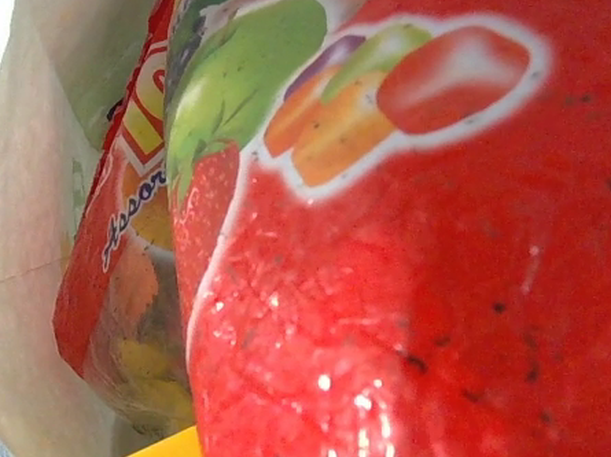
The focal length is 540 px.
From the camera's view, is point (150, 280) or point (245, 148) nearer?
point (245, 148)

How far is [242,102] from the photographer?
6.9 centimetres

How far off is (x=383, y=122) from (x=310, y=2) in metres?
0.024

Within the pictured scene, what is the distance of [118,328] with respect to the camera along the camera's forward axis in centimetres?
11.1

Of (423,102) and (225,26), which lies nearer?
(423,102)

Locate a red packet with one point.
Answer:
[459,313]

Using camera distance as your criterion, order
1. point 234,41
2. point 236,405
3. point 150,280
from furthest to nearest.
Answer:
1. point 150,280
2. point 234,41
3. point 236,405

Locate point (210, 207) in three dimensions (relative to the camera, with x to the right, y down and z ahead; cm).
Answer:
(-1.2, -0.3, 6.6)

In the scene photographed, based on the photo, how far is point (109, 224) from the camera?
11.4 centimetres

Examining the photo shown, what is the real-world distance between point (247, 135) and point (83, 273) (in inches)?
2.85

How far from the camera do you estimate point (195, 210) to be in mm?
68

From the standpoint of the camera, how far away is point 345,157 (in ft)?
0.186

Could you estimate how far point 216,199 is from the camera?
0.215 feet

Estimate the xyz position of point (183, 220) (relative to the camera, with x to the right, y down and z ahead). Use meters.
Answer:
(-0.016, -0.001, 0.069)

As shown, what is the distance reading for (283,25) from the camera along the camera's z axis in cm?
7.1

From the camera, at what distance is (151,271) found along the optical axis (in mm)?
105

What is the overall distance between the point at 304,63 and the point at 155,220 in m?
0.054
